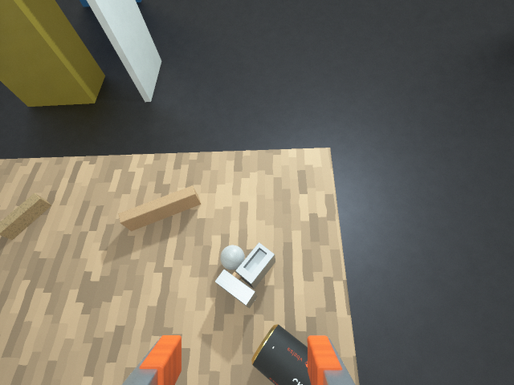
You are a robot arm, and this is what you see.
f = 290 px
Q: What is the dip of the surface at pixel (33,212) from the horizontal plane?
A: about 90 degrees
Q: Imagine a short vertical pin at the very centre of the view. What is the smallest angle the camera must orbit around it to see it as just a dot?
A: about 28 degrees
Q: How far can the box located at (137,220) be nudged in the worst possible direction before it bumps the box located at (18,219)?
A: about 18.7 centimetres
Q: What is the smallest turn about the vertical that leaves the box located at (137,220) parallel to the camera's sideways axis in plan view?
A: about 22 degrees
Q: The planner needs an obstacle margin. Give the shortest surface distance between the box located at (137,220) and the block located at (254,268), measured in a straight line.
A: about 15.6 centimetres
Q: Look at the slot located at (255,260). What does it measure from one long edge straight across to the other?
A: about 1.7 centimetres
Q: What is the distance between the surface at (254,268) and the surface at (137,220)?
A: about 24.1 centimetres
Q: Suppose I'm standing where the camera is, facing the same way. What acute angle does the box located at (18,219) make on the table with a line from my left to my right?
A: about 53 degrees
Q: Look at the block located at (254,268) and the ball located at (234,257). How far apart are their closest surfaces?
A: about 0.5 centimetres
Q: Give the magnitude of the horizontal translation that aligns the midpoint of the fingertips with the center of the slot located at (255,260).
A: about 12.9 centimetres
